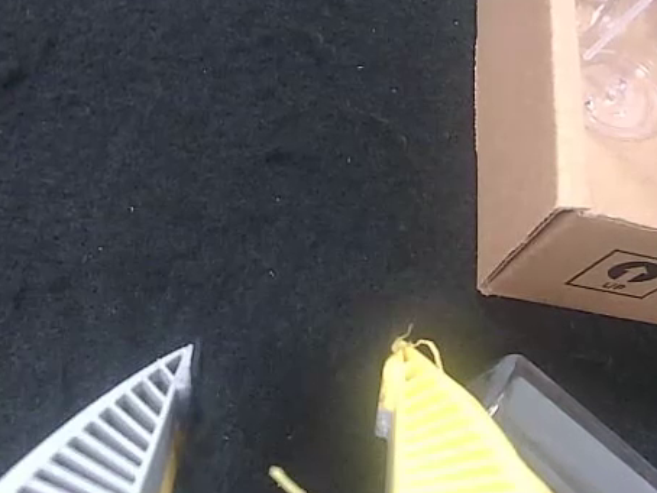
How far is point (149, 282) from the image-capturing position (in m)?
0.182

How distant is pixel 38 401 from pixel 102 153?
0.077 meters

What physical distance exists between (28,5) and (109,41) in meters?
0.030

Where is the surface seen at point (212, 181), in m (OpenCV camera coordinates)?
(-0.036, -0.020, 0.201)

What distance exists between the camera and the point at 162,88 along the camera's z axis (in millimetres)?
213

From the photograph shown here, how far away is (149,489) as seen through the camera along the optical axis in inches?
3.81

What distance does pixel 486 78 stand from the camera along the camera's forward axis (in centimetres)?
22.7

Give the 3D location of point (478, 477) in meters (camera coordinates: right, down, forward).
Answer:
(0.022, 0.034, 0.097)

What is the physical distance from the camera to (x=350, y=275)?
0.648 feet

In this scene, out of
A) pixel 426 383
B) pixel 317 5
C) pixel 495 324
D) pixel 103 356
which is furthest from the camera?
pixel 317 5

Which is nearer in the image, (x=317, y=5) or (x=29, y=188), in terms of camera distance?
(x=29, y=188)

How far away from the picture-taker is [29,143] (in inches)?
7.62

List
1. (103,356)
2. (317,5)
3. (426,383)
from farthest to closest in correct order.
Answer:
(317,5) → (103,356) → (426,383)

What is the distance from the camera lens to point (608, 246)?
0.548ft

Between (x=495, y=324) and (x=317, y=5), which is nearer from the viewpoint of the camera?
(x=495, y=324)

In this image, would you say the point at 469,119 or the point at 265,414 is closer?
the point at 265,414

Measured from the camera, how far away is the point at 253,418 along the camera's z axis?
0.566 ft

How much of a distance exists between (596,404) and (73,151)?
172 mm

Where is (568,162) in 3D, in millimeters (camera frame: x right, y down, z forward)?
(57, -20, 166)

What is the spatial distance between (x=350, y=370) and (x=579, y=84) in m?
0.096

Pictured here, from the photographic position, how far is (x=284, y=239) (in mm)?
198

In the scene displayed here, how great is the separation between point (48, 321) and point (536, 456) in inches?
5.02

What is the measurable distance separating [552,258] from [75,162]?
0.138 m
